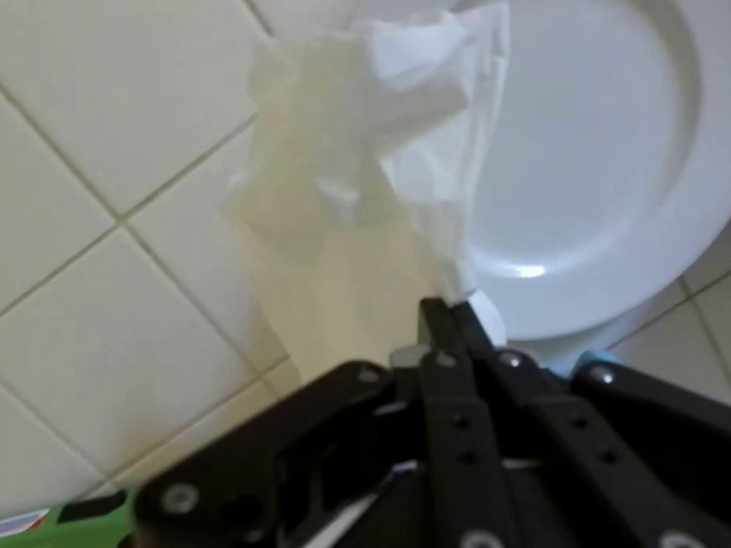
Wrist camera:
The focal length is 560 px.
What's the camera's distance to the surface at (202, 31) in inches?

It's roughly 9.7 inches from the lens.

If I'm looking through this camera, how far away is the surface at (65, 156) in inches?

Looks like 10.2 inches.

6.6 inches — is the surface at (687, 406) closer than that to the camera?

Yep

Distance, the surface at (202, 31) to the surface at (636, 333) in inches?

Roughly 11.2 inches.

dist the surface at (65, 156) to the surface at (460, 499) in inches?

approx 9.9 inches

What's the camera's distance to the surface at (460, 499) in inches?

It's about 3.0 inches away.

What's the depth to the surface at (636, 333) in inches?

The surface at (636, 333) sits about 13.0 inches away.

